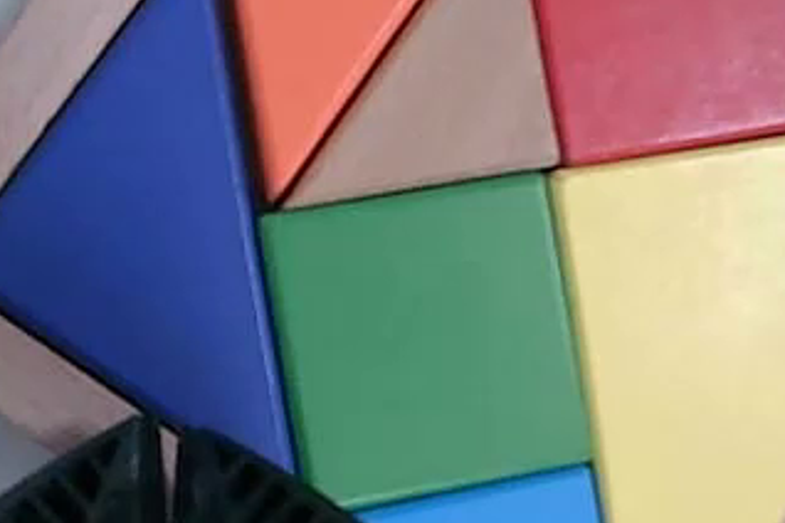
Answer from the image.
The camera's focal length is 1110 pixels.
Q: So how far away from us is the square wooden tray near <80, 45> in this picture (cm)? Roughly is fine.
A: Approx. 13 cm
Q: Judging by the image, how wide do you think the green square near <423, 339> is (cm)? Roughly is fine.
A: Approx. 3 cm
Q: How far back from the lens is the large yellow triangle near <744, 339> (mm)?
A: Approx. 132 mm
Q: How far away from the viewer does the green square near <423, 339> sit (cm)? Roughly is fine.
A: Approx. 13 cm
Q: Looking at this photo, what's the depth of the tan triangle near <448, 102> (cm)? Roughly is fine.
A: Approx. 13 cm
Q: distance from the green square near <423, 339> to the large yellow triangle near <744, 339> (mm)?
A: Approx. 39 mm
